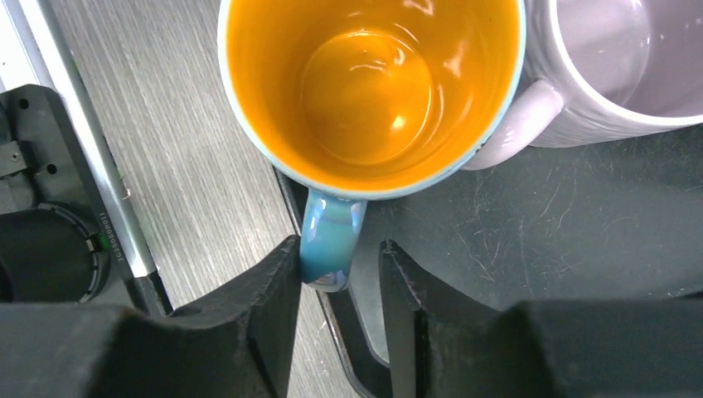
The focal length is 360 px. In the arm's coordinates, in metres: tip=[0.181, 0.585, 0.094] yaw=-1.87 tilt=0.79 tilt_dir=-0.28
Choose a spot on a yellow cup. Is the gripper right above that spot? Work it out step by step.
Yellow cup: pixel (370, 82)
Going straight down, the gripper lands at: (339, 246)
Gap right in the image ~ 0.012 m
Gap up in the image ~ 0.072 m
Image right, in the arm's axes = (cos(yaw), sin(yaw)) = (cos(-1.87), sin(-1.87)) = (-0.295, -0.956)
Image up, in the arm's axes = (-sin(yaw), cos(yaw)) = (0.956, -0.295)
Move = gap right * image right + gap up * image up = 0.012 * (-0.295, -0.956) + 0.072 * (0.956, -0.295) = (0.065, -0.033) m
Target = tip + move = (0.181, 0.585) + (0.065, -0.033) = (0.246, 0.552) m
Length of the move = sqrt(0.065**2 + (-0.033)**2) = 0.073 m
Lined up (within 0.02 m)? 0.073 >= 0.02, so no
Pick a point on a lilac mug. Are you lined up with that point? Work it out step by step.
Lilac mug: pixel (611, 87)
Going straight down, the gripper lands at: (339, 246)
Gap right in the image ~ 0.155 m
Gap up in the image ~ 0.081 m
Image right, in the arm's axes = (cos(yaw), sin(yaw)) = (cos(-1.87), sin(-1.87)) = (-0.295, -0.956)
Image up, in the arm's axes = (-sin(yaw), cos(yaw)) = (0.956, -0.295)
Move = gap right * image right + gap up * image up = 0.155 * (-0.295, -0.956) + 0.081 * (0.956, -0.295) = (0.032, -0.172) m
Target = tip + move = (0.181, 0.585) + (0.032, -0.172) = (0.213, 0.413) m
Length of the move = sqrt(0.032**2 + (-0.172)**2) = 0.175 m
Lined up (within 0.02 m)? 0.175 >= 0.02, so no
